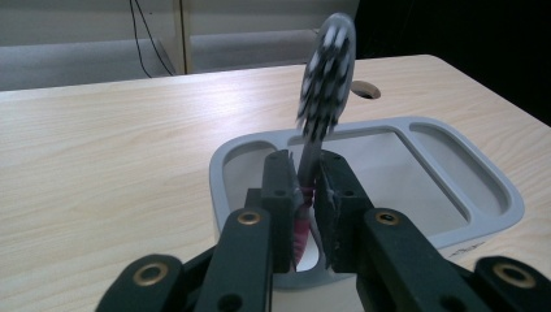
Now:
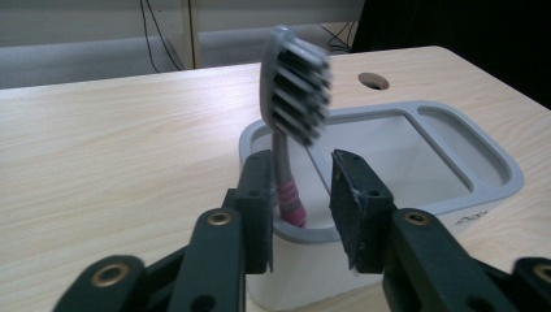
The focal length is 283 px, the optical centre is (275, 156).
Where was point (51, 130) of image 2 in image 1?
[17, 140]
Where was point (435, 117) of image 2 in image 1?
[427, 134]
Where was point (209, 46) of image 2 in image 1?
[201, 49]
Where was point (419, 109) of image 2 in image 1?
[410, 126]
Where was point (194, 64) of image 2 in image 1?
[185, 68]
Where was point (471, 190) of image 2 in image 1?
[467, 220]
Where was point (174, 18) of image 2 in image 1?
[166, 21]
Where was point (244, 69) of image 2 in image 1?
[231, 76]
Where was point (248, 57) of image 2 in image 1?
[241, 62]
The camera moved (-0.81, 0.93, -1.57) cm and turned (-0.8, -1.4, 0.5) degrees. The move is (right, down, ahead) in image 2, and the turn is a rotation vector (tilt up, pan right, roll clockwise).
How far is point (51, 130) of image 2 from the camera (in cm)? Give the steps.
Match in image 1: (17, 140)
Lens distortion: small
With the camera's turn undone = (17, 140) rotated by (0.8, 1.4, -0.5) degrees = (29, 139)
Disparity in x = 29 - 51 = -22 px
Pixels from centre = 29 - 275 = -246 px
Depth = (focal length · move right - pixels from centre · move ahead) / disparity = (283 · (-0.81) - (-246) · (-1.57)) / (-22) = (-229.23 - 386.22) / (-22) = -615.45 / (-22) = 28.0 cm
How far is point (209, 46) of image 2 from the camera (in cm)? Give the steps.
Match in image 1: (201, 49)
Lens distortion: small
With the camera's turn undone = (201, 49) rotated by (0.8, 1.4, -0.5) degrees = (207, 46)
Disparity in x = 207 - 209 = -2 px, too small to triangulate
Estimated depth ≈ 164.5 cm
